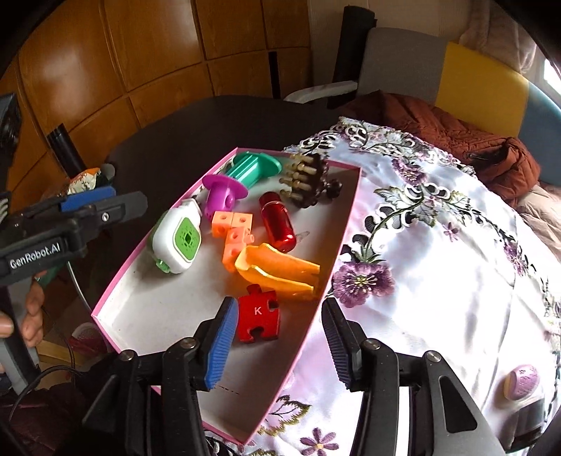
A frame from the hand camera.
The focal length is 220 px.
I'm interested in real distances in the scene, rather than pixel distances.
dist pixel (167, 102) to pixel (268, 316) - 97.5 cm
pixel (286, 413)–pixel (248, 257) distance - 13.1 cm
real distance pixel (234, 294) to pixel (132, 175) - 39.5 cm
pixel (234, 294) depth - 18.6 cm
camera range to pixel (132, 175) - 37.8 cm
